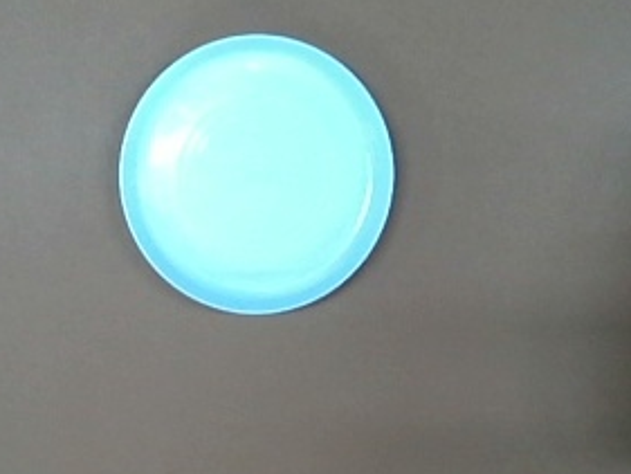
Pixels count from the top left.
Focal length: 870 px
Can you estimate how wide the light blue plate actually is (inches)? No need to be exact. 7
What distance separates the light blue plate from the camera (inches)? No need to be exact. 23
